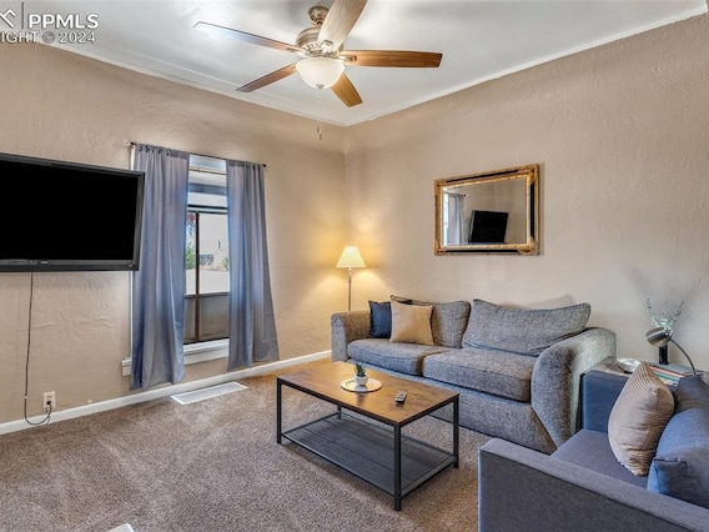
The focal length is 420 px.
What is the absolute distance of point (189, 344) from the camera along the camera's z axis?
4219 millimetres

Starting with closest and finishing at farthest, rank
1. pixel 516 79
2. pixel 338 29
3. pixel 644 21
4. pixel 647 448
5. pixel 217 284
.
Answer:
pixel 647 448 → pixel 338 29 → pixel 644 21 → pixel 516 79 → pixel 217 284

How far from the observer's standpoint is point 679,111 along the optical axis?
295cm

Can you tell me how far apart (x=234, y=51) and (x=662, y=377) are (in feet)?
12.0

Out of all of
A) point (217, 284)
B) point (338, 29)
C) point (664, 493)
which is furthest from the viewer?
point (217, 284)

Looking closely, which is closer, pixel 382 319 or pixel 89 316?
pixel 89 316

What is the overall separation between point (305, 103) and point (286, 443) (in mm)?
3357

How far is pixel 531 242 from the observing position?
12.0 feet

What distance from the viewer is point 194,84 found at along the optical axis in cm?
381

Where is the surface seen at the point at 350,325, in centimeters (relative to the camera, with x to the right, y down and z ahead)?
(-5, 58, 408)

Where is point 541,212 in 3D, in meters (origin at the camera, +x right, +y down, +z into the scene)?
(1.60, -0.46, 3.64)

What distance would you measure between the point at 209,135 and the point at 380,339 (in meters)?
2.56

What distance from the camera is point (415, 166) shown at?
14.8 feet

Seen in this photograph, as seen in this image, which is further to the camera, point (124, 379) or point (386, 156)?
point (386, 156)

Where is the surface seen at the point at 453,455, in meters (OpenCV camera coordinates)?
(0.59, 1.13, 2.52)

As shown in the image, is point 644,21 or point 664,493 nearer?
point 664,493

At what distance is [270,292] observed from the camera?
438 centimetres

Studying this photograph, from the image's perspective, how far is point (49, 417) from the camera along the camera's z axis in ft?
10.0

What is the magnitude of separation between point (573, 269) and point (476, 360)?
1.13m

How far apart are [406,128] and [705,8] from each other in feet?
8.18

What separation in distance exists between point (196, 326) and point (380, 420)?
2869 mm

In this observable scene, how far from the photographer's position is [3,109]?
9.32 ft

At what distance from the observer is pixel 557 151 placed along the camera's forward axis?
11.6ft
